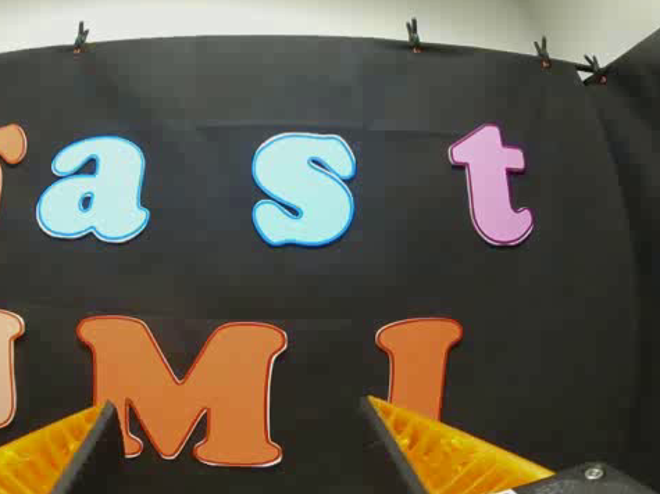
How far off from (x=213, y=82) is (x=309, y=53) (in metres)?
0.221

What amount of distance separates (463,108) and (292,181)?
421 millimetres

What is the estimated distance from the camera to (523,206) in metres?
0.866

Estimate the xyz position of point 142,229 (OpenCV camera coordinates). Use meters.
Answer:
(-0.322, -0.032, 0.738)

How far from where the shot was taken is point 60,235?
711mm

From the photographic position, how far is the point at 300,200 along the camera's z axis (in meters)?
0.790

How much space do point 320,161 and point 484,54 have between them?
1.766 ft

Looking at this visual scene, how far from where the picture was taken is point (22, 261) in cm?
69.2

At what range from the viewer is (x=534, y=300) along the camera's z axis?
81.6 cm

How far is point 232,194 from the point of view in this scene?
2.556ft

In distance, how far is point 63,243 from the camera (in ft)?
2.336

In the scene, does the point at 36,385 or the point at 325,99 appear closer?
the point at 36,385

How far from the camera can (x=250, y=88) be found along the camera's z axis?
0.842 metres

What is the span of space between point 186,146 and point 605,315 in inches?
36.66

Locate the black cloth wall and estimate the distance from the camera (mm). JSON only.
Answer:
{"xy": [229, 86], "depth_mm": 836}

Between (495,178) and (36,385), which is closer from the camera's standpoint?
(36,385)

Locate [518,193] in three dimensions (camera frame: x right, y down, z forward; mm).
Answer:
(390, -116, 872)
